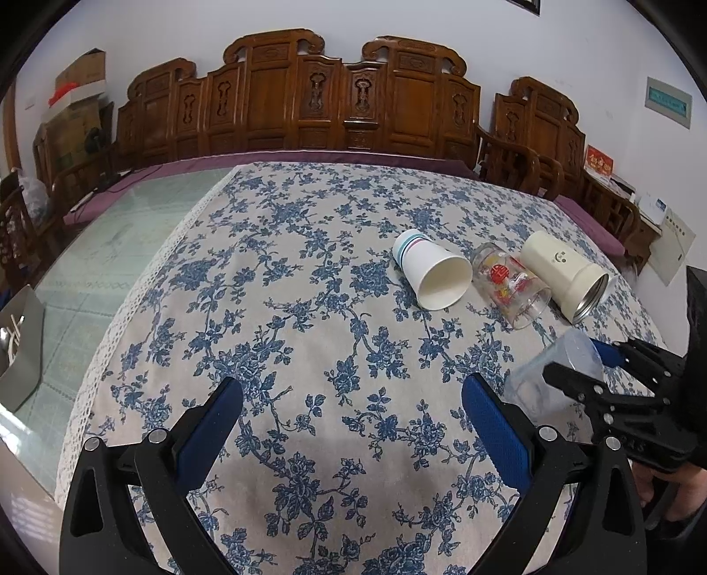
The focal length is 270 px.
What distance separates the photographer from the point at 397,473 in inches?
6.89

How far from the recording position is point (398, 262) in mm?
324

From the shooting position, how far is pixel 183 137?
1.070m

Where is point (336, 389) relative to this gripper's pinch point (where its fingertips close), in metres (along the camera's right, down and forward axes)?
(-0.015, 0.041, 0.093)

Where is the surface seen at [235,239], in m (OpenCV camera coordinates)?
(-0.176, -0.092, 0.373)

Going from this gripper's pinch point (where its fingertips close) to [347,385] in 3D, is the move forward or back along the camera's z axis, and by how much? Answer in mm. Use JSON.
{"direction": "forward", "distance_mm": 98}

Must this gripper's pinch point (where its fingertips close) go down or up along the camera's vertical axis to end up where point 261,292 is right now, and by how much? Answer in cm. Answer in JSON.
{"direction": "up", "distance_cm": 4.5}

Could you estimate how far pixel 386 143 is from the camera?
1.149 meters

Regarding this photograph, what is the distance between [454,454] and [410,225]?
0.352 meters

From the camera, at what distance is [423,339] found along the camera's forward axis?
10.60 inches

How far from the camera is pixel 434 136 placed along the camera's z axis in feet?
3.695

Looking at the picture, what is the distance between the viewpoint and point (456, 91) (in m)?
0.989

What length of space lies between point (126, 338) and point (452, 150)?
1.442 m

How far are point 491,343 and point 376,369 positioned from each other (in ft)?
0.444

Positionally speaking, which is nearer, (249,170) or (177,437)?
(177,437)

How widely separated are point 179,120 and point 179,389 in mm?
1561

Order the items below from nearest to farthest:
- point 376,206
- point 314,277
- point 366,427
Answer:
point 366,427, point 314,277, point 376,206

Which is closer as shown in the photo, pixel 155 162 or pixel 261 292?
pixel 261 292

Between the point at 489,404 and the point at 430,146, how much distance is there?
4.496 ft

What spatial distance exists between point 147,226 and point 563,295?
71.2 centimetres

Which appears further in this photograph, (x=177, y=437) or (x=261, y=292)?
(x=261, y=292)

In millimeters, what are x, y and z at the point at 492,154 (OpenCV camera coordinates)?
(605, -635, 940)

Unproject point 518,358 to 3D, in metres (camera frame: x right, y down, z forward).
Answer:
(0.184, 0.064, 0.257)

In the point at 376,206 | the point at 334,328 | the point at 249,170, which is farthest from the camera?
the point at 249,170

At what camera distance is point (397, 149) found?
116.4 cm

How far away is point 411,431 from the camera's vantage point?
7.86 inches

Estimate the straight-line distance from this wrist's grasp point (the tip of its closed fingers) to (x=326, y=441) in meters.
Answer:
0.098
